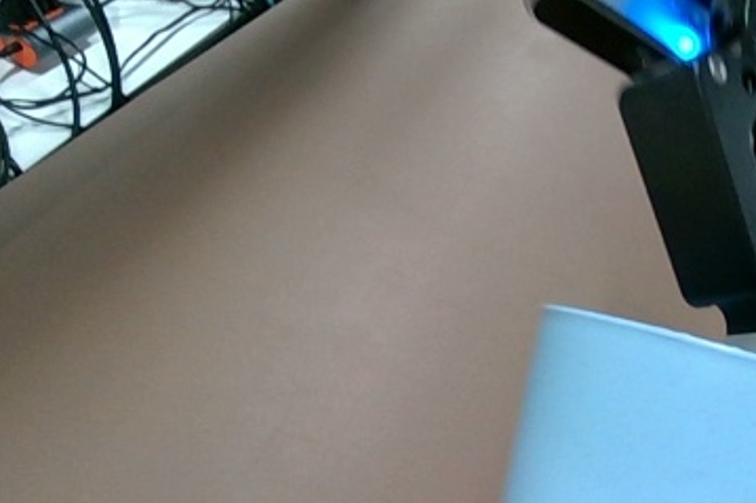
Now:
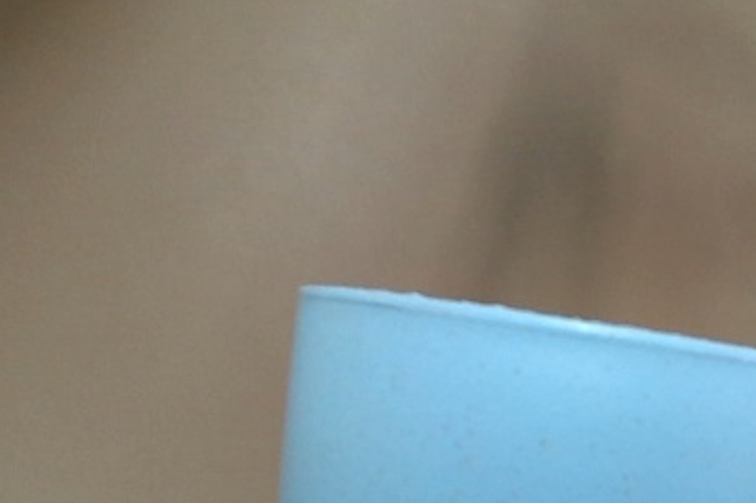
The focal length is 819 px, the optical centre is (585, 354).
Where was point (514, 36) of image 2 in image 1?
[560, 281]
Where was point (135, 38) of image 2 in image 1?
[182, 309]
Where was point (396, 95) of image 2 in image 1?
[443, 352]
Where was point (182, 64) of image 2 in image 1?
[226, 333]
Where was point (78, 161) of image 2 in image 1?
[111, 448]
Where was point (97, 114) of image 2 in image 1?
[136, 394]
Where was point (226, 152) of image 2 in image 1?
[266, 427]
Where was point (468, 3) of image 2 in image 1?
[514, 249]
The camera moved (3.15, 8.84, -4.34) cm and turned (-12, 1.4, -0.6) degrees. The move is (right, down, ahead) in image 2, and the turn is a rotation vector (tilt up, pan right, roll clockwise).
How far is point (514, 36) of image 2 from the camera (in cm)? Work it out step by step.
Same point in image 1: (560, 281)
Lens distortion: small
Corrected for the turn = (560, 281) rotated by (12, -1.4, 0.6) degrees = (540, 102)
Parallax in y = 102 − 36 = 66 px
Pixels from centre = 102 − 354 = -252 px
Depth = (focal length × move down − pixels from centre × move ahead) ÷ parallax = (819 × 8.84 − (-252) × (-4.34)) ÷ 66 = (7239.96 − 1093.68) ÷ 66 = 6146.28 ÷ 66 = 93.1 cm
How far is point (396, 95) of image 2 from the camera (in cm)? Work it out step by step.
Same point in image 1: (443, 352)
Lens distortion: small
Corrected for the turn = (443, 352) rotated by (12, -1.4, 0.6) degrees = (420, 176)
Parallax in y = 176 − 95 = 81 px
Pixels from centre = 176 − 354 = -178 px
Depth = (focal length × move down − pixels from centre × move ahead) ÷ parallax = (819 × 8.84 − (-178) × (-4.34)) ÷ 81 = (7239.96 − 772.52) ÷ 81 = 6467.44 ÷ 81 = 79.8 cm
